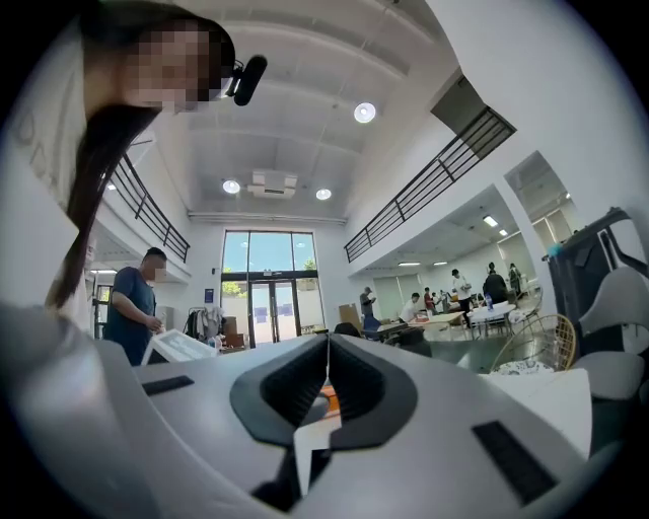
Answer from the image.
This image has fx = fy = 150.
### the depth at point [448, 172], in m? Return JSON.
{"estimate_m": 2.40}

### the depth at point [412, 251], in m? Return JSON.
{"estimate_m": 4.63}

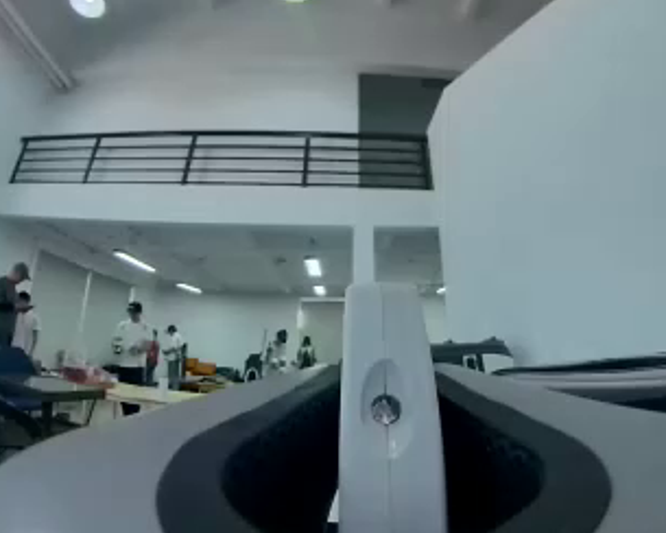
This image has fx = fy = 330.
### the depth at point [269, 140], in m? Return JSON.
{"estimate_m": 4.05}

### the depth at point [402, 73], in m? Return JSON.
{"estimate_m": 4.38}

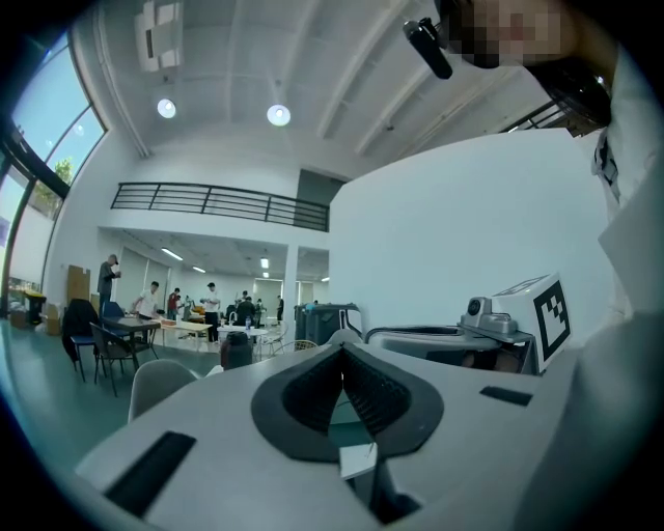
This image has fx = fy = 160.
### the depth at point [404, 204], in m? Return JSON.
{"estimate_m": 1.73}

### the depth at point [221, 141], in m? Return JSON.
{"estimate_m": 3.19}

